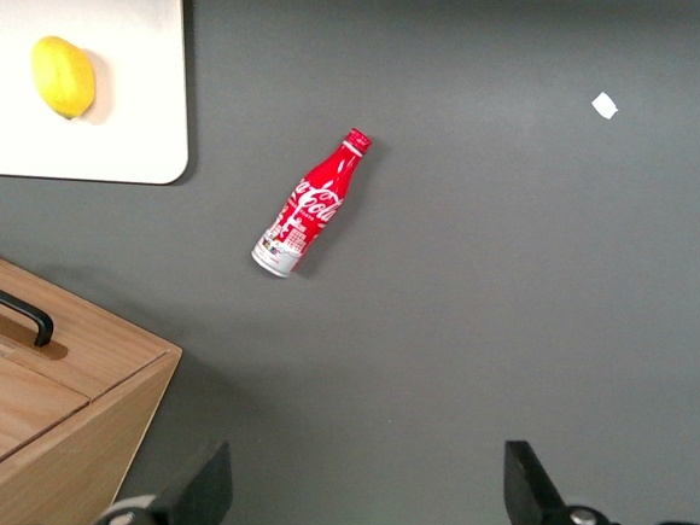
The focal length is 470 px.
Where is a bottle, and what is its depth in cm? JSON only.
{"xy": [320, 192], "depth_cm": 51.0}
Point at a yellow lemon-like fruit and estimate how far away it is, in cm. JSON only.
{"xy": [63, 71], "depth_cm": 49.1}
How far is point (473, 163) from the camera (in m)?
0.55
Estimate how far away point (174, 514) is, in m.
0.11
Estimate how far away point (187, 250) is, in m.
0.58
